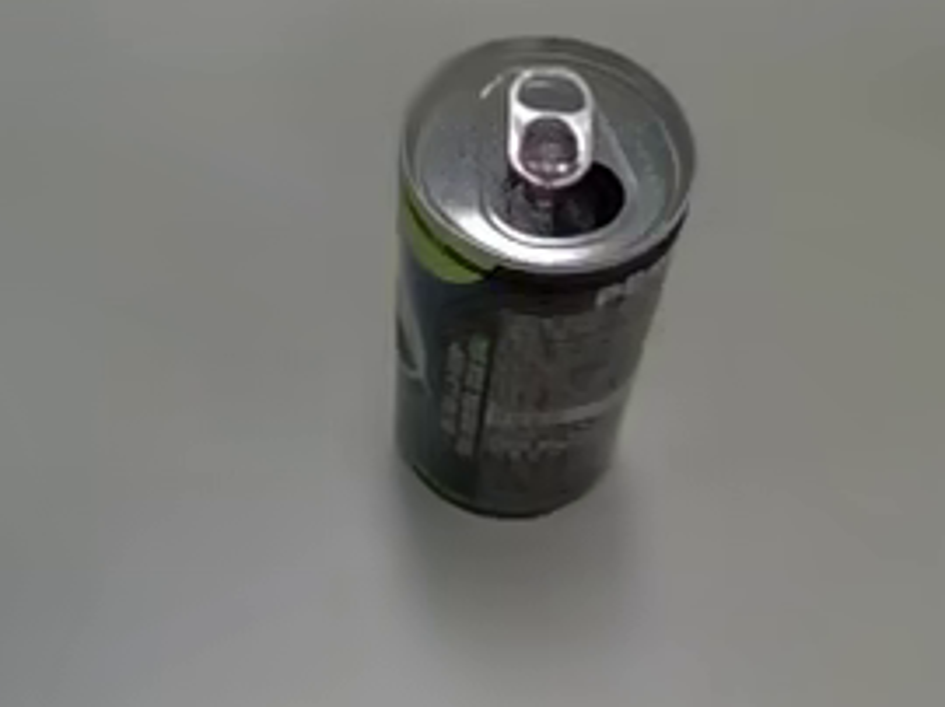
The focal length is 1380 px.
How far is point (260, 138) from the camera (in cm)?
35.4
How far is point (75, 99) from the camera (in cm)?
35.6
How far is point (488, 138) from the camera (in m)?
0.237
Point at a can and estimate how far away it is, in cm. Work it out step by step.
Position in the image: (540, 225)
Endpoints: (401, 275), (664, 280)
Size in the image = sqrt((664 - 401)^2 + (280 - 275)^2) = 263 px
Real size ≈ 4.7 cm
Distance from the camera = focal length * real size / size in the image = 1380 * 4.7 / 263 = 24.7 cm
